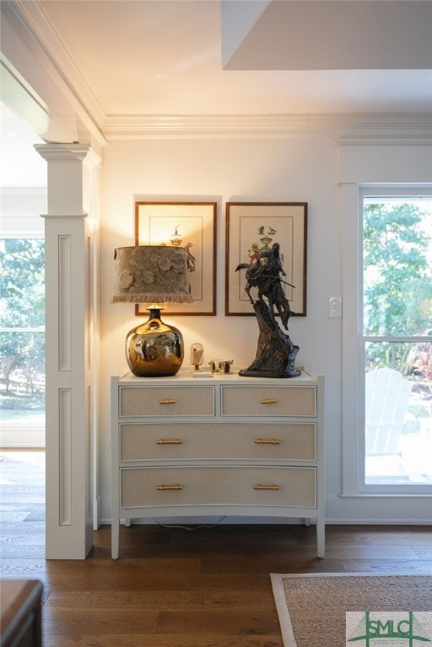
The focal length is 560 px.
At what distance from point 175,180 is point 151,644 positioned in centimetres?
237

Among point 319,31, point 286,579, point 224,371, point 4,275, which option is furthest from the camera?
point 4,275

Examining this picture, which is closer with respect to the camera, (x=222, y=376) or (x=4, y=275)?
(x=222, y=376)

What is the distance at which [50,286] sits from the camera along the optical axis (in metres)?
2.87

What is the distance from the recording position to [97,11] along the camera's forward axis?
210 centimetres

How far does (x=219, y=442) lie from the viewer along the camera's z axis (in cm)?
280

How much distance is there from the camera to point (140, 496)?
279 centimetres

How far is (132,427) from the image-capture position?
279 cm

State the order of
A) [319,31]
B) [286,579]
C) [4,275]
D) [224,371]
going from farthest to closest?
[4,275] > [224,371] > [286,579] > [319,31]

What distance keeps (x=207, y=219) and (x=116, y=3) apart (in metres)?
1.38

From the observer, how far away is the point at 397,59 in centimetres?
237

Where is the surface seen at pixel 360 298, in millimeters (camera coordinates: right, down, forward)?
(871, -150, 3350)

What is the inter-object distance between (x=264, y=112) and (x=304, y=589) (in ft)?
8.17

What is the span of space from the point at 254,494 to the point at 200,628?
722 mm

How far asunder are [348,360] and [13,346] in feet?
11.3

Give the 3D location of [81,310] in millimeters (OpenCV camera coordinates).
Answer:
(-694, -67, 2871)

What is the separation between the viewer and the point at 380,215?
3.37 metres

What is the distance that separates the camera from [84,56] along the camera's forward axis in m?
2.46

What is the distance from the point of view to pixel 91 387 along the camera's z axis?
3.09 m

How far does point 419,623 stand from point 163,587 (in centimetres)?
110

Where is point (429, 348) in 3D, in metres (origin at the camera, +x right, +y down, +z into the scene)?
(1.30, 0.15, 3.37)

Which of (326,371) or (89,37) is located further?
(326,371)

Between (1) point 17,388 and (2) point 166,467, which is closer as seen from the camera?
(2) point 166,467
